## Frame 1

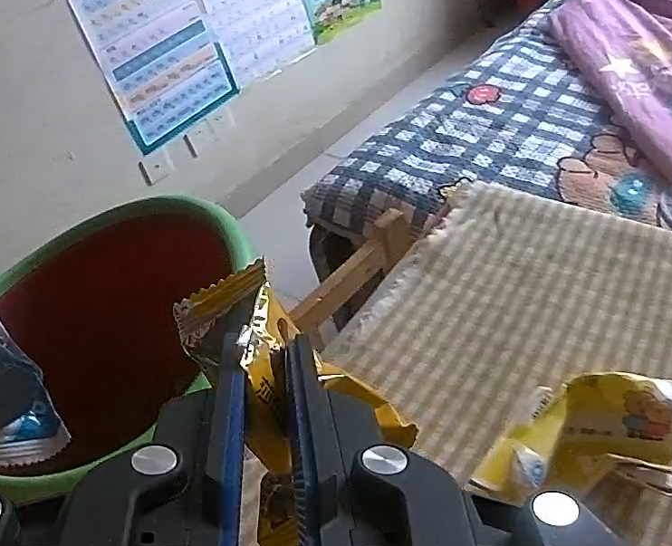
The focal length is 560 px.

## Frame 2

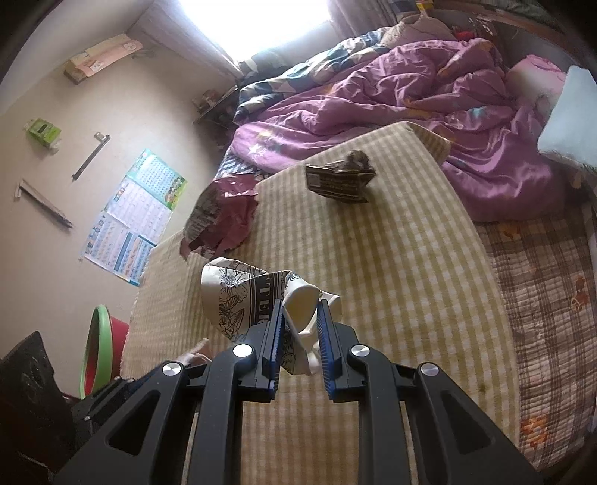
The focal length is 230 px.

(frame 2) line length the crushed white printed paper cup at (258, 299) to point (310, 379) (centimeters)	7.5
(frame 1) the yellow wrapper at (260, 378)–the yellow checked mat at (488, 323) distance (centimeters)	23.0
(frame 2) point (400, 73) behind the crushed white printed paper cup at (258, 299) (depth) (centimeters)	52.3
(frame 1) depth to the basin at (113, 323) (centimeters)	42.9
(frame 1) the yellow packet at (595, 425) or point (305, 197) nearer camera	yellow packet at (595, 425)
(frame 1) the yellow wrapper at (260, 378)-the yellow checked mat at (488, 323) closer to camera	yellow wrapper
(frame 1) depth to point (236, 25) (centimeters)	163.6
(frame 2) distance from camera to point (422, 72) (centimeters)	58.0
